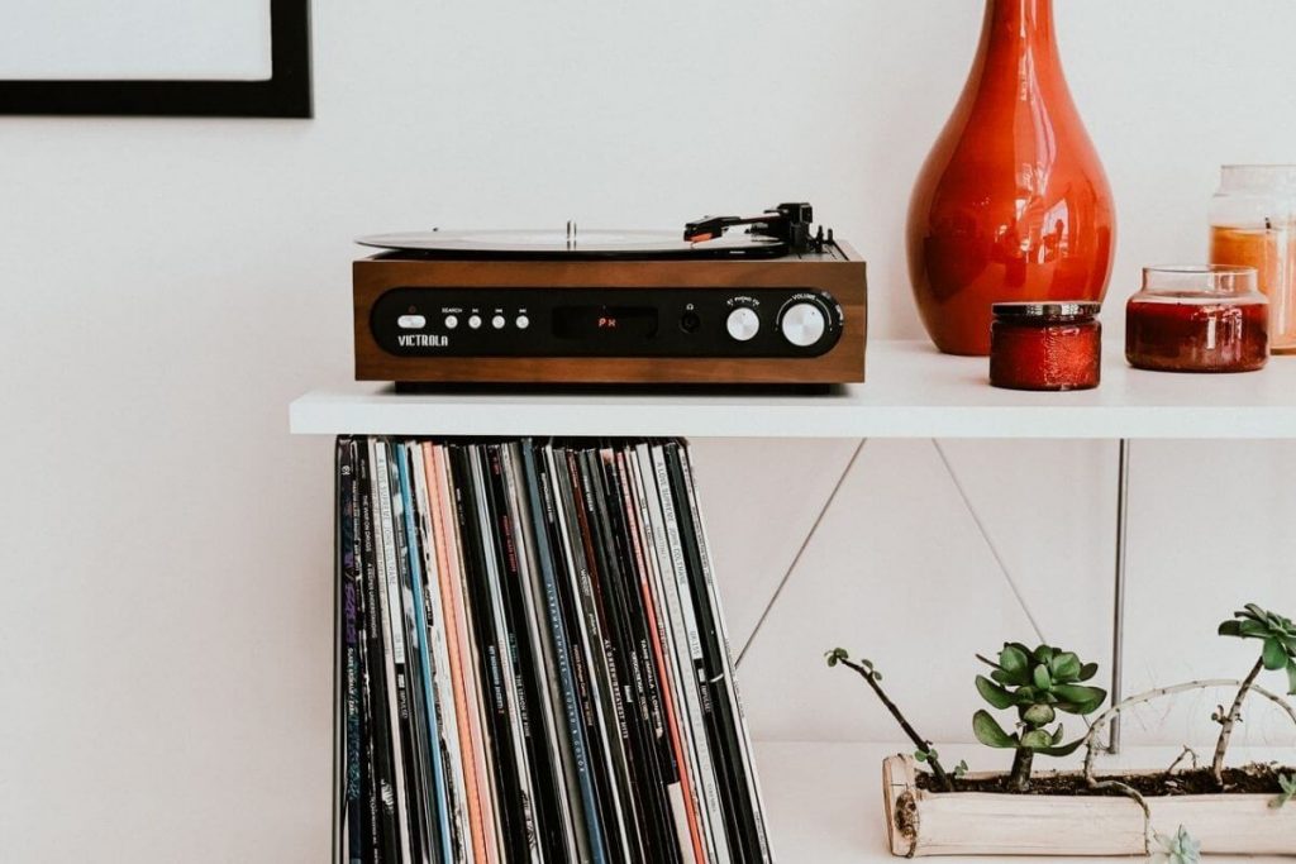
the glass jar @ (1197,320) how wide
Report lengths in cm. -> roughly 10.4 centimetres
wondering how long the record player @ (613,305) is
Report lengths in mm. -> roughly 342 millimetres
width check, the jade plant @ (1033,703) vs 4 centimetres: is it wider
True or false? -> true
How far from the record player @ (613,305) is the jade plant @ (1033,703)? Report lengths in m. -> roughly 0.422 metres
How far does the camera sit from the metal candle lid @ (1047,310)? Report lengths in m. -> roughly 1.399 metres
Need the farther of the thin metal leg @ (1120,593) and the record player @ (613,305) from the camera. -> the thin metal leg
